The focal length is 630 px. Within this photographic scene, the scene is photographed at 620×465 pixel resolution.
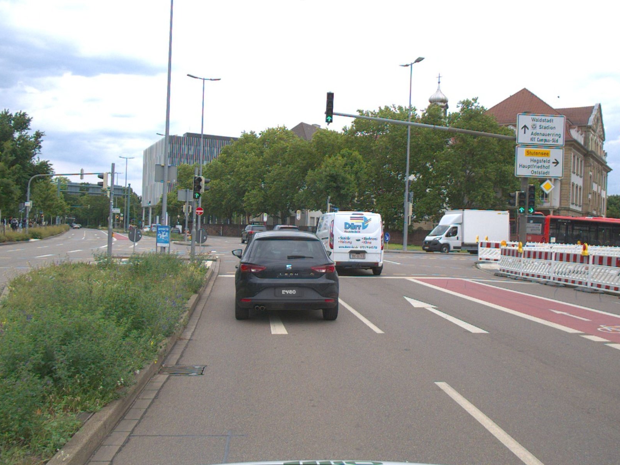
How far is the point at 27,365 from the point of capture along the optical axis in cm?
491

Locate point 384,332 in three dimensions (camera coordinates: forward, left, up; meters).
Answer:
(9.59, -1.14, -1.46)

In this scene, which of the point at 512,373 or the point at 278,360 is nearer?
the point at 512,373

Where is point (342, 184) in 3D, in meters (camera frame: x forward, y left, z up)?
(72.48, -3.77, 5.28)

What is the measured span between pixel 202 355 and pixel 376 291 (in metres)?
8.40

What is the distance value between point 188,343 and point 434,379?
3.49 meters

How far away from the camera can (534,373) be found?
7048mm

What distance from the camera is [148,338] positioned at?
6.34 m

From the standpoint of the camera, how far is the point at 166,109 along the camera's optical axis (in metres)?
27.3

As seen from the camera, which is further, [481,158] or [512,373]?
[481,158]

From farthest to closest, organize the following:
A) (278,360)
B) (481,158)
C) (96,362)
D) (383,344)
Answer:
(481,158) > (383,344) > (278,360) > (96,362)

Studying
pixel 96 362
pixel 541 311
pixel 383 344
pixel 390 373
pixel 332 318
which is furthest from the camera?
pixel 541 311

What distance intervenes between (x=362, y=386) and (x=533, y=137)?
66.1 feet

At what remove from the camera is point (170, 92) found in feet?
89.6

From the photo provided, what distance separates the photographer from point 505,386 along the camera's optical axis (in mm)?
6380

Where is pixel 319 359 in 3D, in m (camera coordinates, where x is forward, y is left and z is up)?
(7.61, -0.12, -1.46)

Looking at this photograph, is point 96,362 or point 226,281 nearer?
point 96,362

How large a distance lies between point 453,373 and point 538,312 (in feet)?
19.4

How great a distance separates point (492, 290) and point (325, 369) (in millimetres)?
10499

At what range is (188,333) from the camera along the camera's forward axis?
30.5ft

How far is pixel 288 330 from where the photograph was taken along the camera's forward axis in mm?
9655

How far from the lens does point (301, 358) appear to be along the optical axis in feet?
25.2

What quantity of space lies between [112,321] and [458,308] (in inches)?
322
